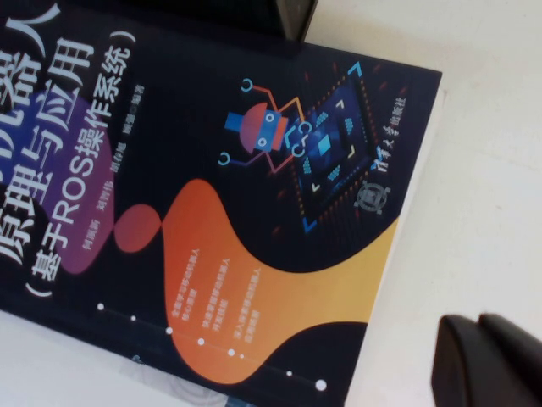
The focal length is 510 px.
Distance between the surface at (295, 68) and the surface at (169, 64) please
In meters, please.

I get 0.065m.

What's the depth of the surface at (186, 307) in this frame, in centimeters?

Close to 24.7cm.

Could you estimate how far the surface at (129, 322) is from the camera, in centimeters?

Depth: 25.1cm.

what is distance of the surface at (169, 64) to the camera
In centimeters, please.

26.7cm, roughly.

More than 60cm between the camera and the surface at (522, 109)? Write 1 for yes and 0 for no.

0

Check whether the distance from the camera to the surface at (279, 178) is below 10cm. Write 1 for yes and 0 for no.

0

